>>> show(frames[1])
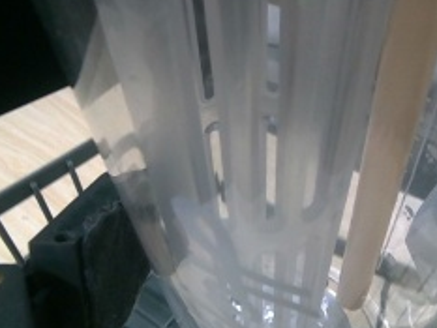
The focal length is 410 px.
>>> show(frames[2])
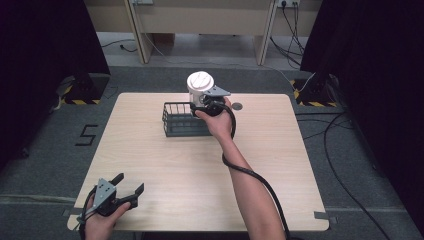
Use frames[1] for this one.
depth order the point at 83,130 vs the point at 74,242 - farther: the point at 83,130
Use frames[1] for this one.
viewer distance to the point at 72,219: 7.4 cm
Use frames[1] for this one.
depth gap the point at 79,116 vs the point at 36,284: 37.1 cm
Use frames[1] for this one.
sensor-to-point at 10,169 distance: 37.8 cm
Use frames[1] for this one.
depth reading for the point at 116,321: 8.0 cm
